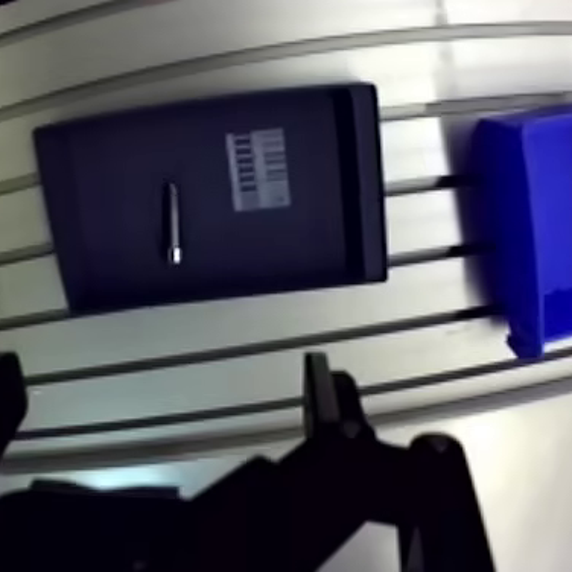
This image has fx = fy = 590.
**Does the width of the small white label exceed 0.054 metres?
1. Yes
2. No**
2

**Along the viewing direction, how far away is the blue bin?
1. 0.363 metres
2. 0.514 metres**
1

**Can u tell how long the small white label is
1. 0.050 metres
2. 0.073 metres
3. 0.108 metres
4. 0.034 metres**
1

